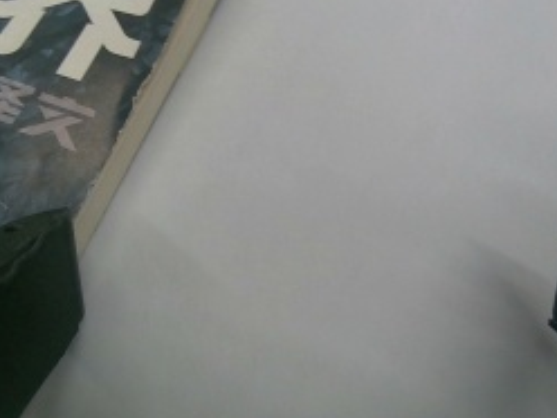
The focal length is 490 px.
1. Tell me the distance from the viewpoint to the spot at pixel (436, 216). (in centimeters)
Approx. 12.1 centimeters.
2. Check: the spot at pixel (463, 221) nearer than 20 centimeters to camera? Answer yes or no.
Yes.
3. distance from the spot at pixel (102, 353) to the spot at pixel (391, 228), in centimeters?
Approx. 7.1 centimeters.
